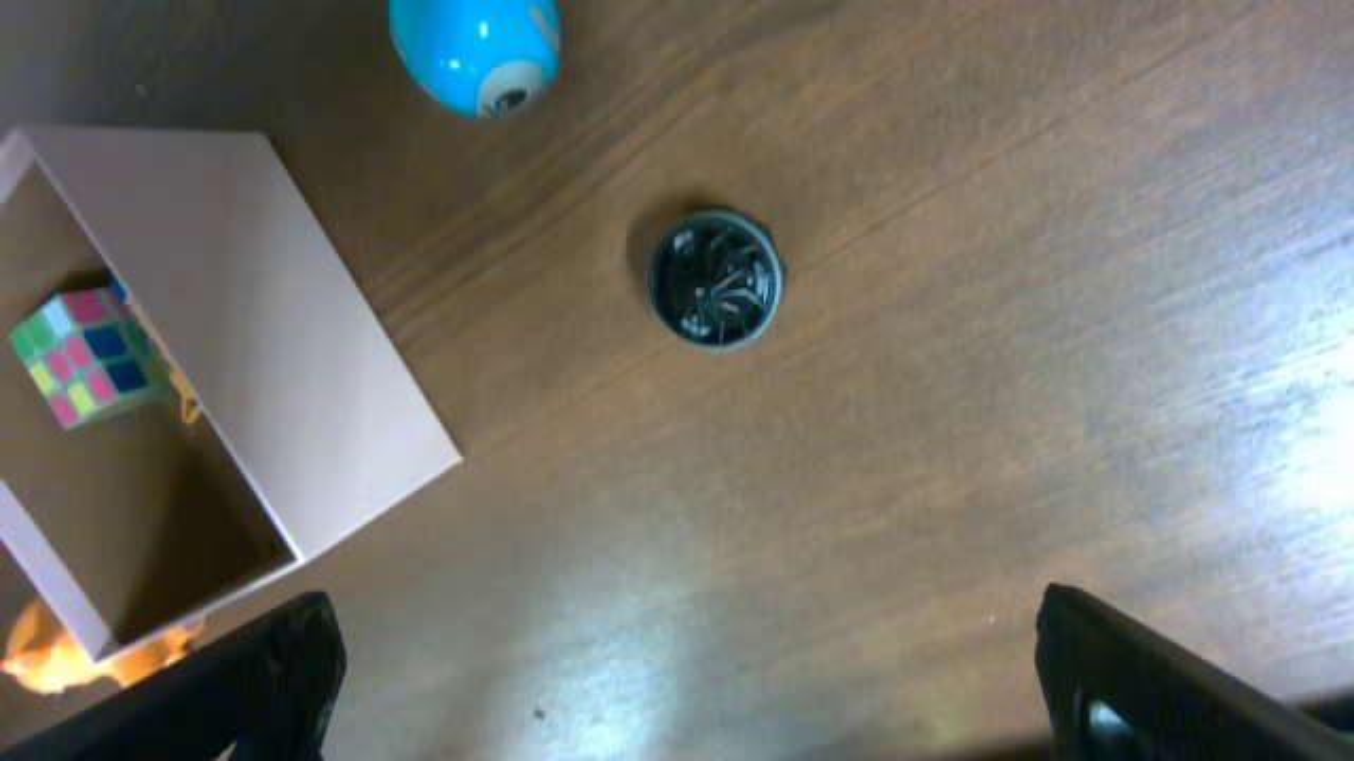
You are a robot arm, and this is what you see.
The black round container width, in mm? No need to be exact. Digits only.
52
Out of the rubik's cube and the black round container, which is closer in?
black round container
